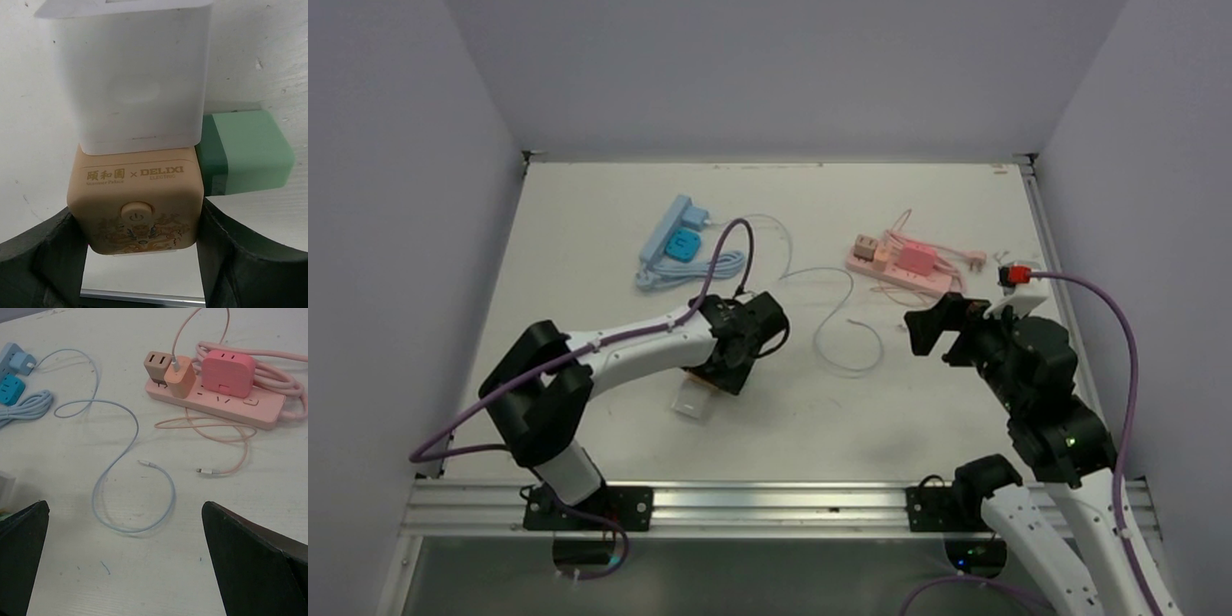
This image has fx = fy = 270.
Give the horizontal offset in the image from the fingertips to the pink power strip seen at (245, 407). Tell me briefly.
For the pink power strip seen at (245, 407): 15.8 cm right.

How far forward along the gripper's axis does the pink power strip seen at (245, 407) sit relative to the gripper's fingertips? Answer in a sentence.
I'd say 21.6 cm.

